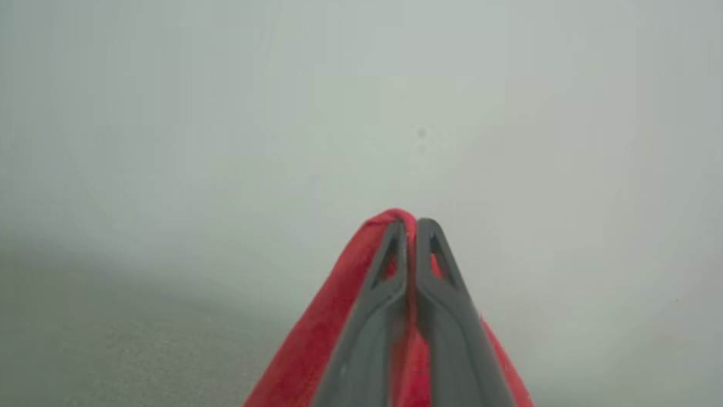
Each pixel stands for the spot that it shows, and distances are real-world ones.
Going straight from pixel (720, 322) to pixel (91, 81) covers 1047 mm.
Going straight from pixel (203, 122) to pixel (568, 403) covers 773 mm.
Going straight from pixel (441, 80) to pixel (304, 213) covers 234 mm.
Measured from the camera, pixel (91, 81) is 414 mm away.
From the lens, pixel (441, 80) is about 436 mm away.
Between pixel (203, 122) and pixel (720, 322), the more distant from the lens is pixel (720, 322).
The distance between the lens and pixel (568, 403) is 647 mm.
